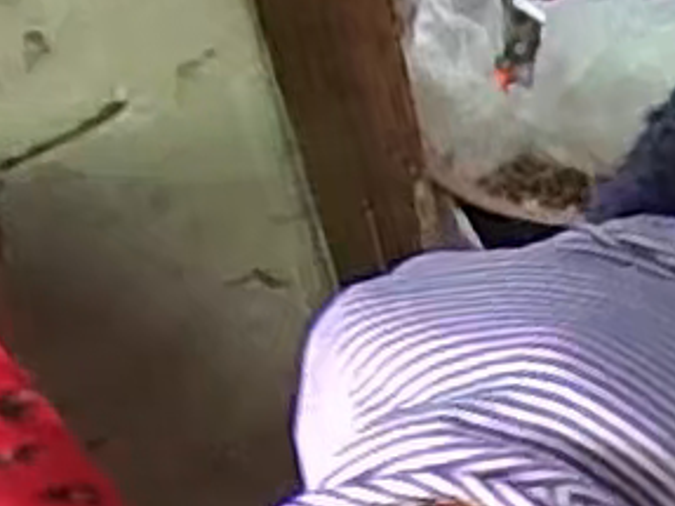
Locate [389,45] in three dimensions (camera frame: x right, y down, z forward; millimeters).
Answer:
(42, -169, 1287)

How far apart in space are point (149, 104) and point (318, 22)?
70.0cm

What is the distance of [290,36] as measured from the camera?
47.88 inches

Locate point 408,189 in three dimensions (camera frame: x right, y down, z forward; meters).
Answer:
(0.060, -0.054, 1.327)

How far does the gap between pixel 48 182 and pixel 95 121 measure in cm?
2.8

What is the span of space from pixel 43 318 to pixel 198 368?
7.3cm

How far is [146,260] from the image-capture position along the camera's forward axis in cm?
58.3

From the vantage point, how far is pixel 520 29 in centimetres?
157.4

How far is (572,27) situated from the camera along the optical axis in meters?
1.411

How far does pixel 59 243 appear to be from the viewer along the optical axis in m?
0.562

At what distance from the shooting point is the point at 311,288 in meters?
0.623

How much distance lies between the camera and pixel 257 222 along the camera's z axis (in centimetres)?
58.3

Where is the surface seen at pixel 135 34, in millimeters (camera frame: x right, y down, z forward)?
(-64, -70, 510)

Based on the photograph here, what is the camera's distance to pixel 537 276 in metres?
0.277

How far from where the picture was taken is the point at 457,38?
4.957 feet
